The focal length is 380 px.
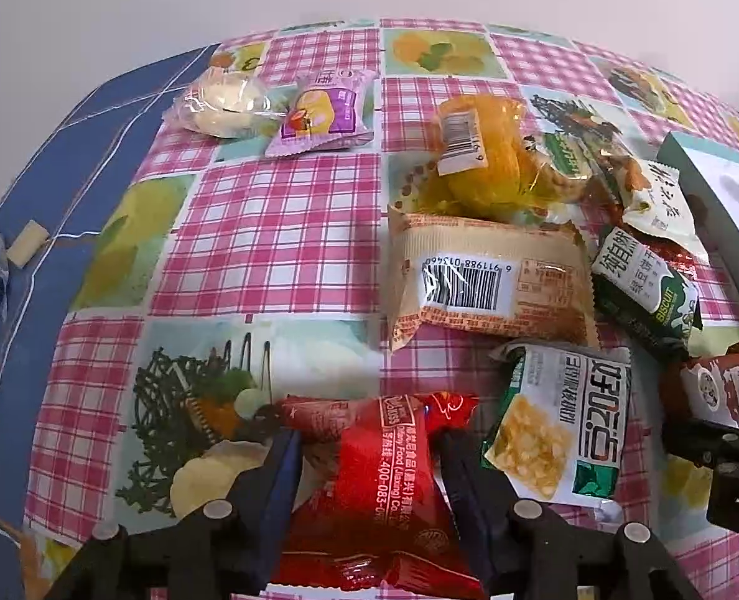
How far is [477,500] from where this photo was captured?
0.07 metres

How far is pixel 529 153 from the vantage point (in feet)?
0.66

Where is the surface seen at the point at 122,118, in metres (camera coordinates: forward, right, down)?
(0.327, -0.273, -0.212)

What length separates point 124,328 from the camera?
17.8 centimetres

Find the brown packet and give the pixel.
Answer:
(725, 392)

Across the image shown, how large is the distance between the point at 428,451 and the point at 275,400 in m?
0.08

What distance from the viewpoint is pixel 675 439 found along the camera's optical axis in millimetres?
124

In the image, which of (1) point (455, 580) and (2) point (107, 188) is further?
(2) point (107, 188)

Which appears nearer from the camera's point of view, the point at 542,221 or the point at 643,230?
the point at 643,230

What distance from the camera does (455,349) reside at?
16.4cm

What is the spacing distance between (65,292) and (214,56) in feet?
1.10

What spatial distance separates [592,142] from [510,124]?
4.75 inches

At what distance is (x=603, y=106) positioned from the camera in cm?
28.8

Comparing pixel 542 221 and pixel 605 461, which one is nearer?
pixel 605 461

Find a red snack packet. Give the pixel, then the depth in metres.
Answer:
(376,498), 0.083 metres

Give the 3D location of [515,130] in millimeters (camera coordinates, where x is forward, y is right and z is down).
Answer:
(192, 82, -98)

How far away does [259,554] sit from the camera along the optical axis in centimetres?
6.0

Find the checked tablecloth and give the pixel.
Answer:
(270, 237)

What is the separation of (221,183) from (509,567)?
25.6cm

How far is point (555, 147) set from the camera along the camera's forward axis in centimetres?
21.4
